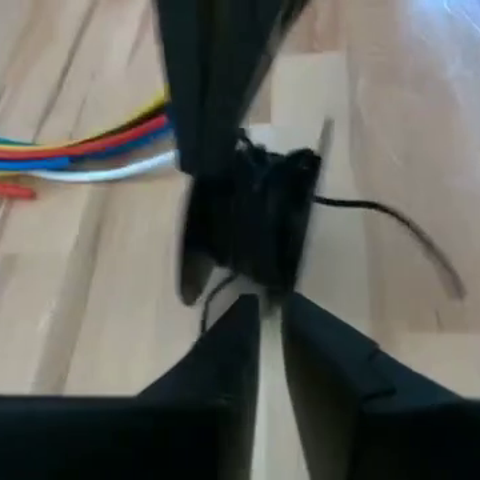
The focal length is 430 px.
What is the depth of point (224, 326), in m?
0.08
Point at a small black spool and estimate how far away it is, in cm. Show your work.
Location: (251, 202)
Opposite edges: (186, 212), (304, 236)
Size in the image = sqrt((304 - 186)^2 + (236 - 212)^2) = 120 px
Real size ≈ 3.7 cm
Distance = focal length * real size / size in the image = 430 * 3.7 / 120 = 13.3 cm
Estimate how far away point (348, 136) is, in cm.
20.1
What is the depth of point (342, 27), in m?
0.25
